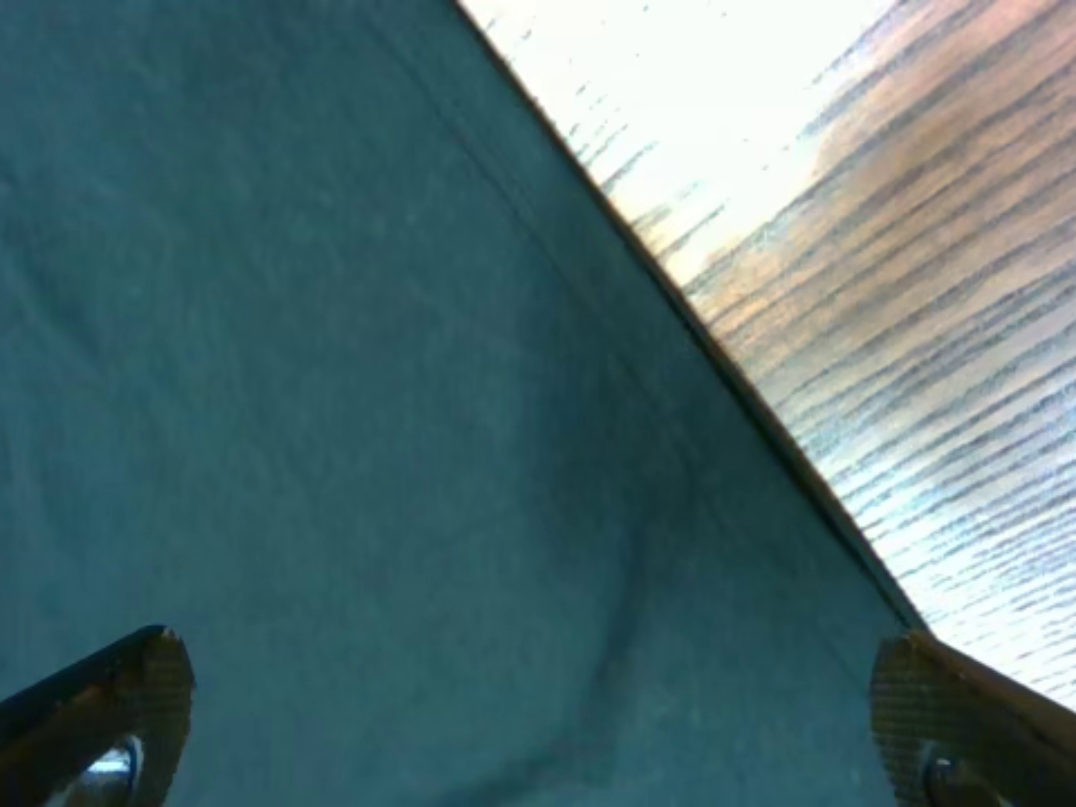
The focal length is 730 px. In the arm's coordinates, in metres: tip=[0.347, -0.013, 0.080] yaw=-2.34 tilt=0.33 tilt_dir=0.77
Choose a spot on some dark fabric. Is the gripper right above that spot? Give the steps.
Dark fabric: at (274, 393)
Going straight down, the gripper lands at: (654, 406)
Gap right in the picture ≈ -0.110 m
Gap up in the picture ≈ -0.014 m
Picture right, in the arm's axes = (cos(yaw), sin(yaw)) = (cos(-2.34), sin(-2.34)) = (-0.696, -0.718)
Picture up, in the arm's axes = (-sin(yaw), cos(yaw)) = (0.718, -0.696)
Move = gap right · picture right + gap up · picture up = -0.110 · (-0.696, -0.718) + (-0.014) · (0.718, -0.696) = (0.067, 0.089) m
Goal = tip + move = (0.347, -0.013) + (0.067, 0.089) = (0.414, 0.076) m
Distance to move = √(0.067² + 0.089²) = 0.111 m
Lined up (within 0.02 m)? 0.111 ≥ 0.02, so no
